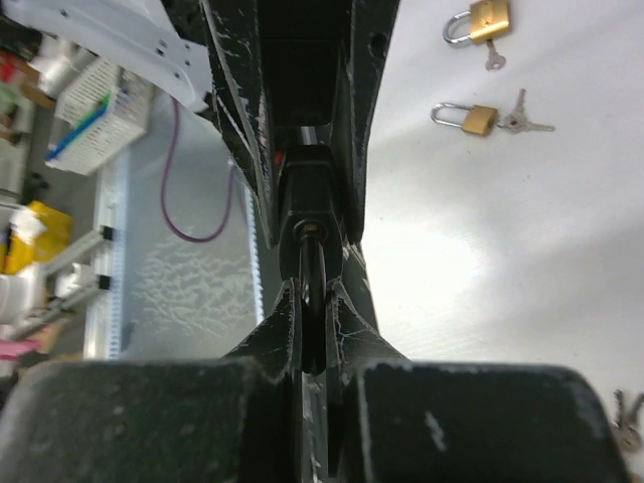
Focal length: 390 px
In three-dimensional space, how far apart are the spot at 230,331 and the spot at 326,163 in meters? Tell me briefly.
Estimated: 0.438 meters.
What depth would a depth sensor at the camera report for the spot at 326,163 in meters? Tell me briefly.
Depth: 0.163 meters.
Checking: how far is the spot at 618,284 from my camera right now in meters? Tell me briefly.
0.317 meters or so.
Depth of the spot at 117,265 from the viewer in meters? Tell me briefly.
Approximately 0.776 meters.
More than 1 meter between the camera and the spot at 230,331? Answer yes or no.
no
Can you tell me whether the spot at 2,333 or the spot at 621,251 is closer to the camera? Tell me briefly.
The spot at 621,251 is nearer the lens.
